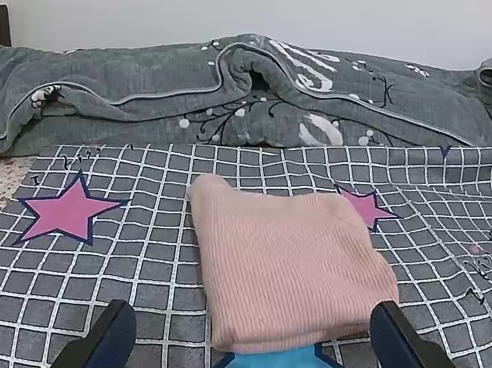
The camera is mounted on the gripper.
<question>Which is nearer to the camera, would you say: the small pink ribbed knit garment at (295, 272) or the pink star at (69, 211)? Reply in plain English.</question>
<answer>Measured from the camera, the closer of the small pink ribbed knit garment at (295, 272) and the pink star at (69, 211) is the small pink ribbed knit garment.</answer>
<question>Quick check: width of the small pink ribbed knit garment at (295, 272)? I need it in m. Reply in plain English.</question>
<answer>The small pink ribbed knit garment at (295, 272) is roughly 0.187 m across.</answer>
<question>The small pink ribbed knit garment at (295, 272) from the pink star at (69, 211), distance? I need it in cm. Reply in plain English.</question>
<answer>Taking depth into account, the small pink ribbed knit garment at (295, 272) and the pink star at (69, 211) are 34.7 cm apart.</answer>
